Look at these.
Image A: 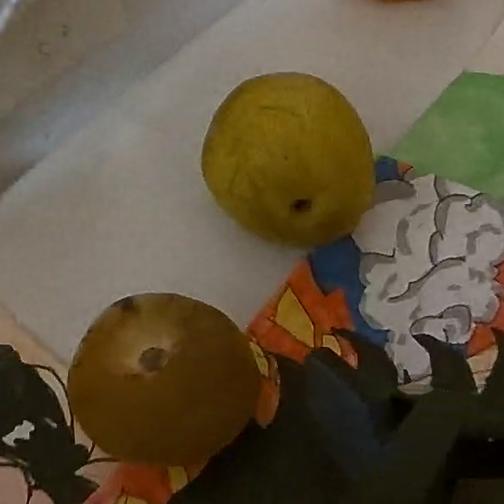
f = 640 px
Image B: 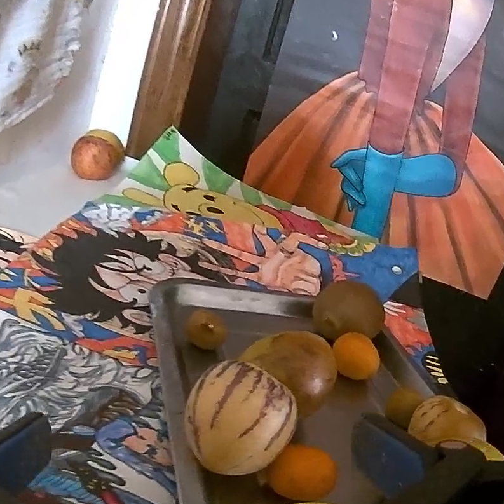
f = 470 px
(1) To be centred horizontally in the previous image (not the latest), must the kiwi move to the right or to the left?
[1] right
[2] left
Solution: 1
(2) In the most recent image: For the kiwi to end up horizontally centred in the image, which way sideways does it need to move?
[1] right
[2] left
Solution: 2
